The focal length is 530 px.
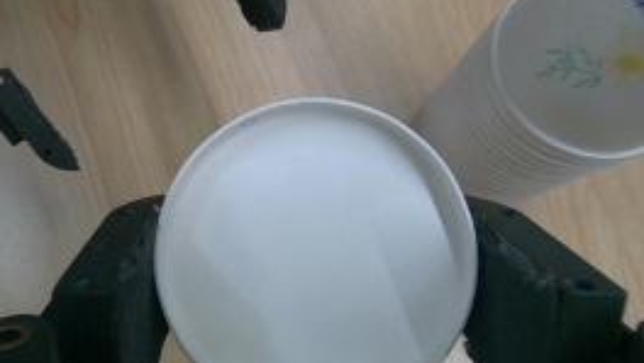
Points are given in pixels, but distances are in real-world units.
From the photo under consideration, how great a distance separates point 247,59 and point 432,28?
0.351 feet

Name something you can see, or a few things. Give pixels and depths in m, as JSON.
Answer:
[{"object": "single white paper cup", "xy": [315, 305], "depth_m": 0.087}]

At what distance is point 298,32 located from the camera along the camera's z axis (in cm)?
30.2

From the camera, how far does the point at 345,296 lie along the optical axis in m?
0.088

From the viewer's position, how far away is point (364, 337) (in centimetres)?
8.7

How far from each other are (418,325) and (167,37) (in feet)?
0.825

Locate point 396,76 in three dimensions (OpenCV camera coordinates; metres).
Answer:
(0.040, -0.058, 0.302)

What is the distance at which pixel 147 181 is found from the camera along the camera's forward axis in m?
0.270

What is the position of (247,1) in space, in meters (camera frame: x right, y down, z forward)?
(-0.030, -0.071, 0.209)

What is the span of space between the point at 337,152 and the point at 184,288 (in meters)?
0.035

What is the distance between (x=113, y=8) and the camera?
11.54 inches

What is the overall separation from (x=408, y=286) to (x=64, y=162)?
0.450 feet

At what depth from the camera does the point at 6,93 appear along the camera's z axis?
161 mm

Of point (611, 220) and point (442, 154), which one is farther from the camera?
point (611, 220)

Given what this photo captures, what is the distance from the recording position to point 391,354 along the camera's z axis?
3.39 inches

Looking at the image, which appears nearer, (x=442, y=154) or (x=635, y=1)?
(x=635, y=1)

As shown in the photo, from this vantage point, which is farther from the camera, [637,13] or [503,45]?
[503,45]

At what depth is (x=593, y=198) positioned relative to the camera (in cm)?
29.7
